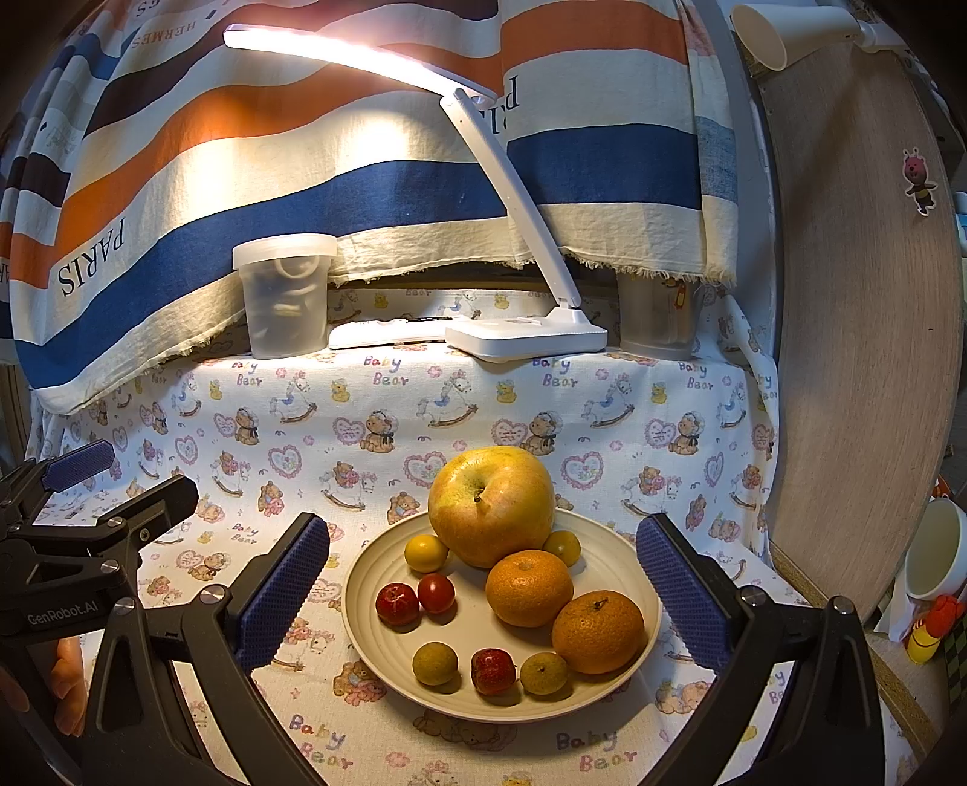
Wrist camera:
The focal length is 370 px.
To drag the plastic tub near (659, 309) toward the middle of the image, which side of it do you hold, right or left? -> left
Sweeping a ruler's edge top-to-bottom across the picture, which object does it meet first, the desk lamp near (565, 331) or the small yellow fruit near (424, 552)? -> the desk lamp
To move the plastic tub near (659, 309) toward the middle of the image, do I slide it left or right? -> left
